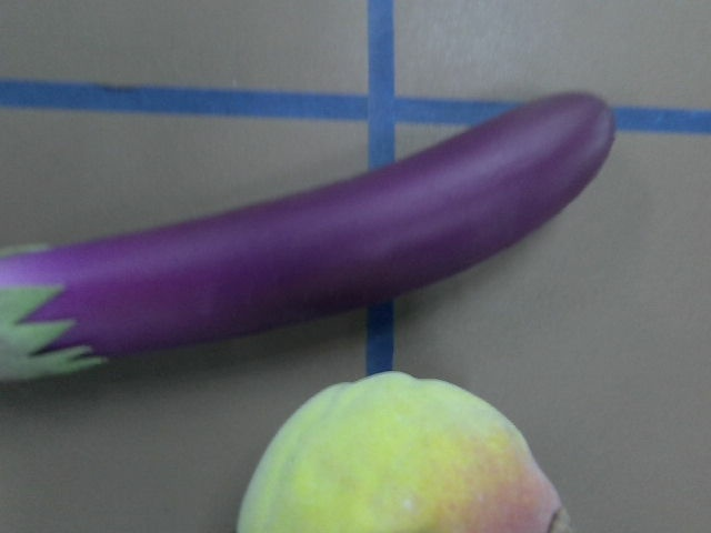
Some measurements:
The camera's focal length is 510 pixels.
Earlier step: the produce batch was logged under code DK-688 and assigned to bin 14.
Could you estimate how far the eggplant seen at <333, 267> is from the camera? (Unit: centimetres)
15.0 centimetres.
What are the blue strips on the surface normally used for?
Marking or masking areas
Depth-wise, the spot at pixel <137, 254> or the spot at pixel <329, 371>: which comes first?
The spot at pixel <137, 254>.
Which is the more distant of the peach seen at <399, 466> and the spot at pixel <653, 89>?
The spot at pixel <653, 89>.
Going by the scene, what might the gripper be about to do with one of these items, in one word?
Grasping
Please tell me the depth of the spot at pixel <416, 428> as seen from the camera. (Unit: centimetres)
13.9 centimetres.
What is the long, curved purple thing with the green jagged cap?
An eggplant
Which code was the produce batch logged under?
The produce batch was logged under code DK-688.
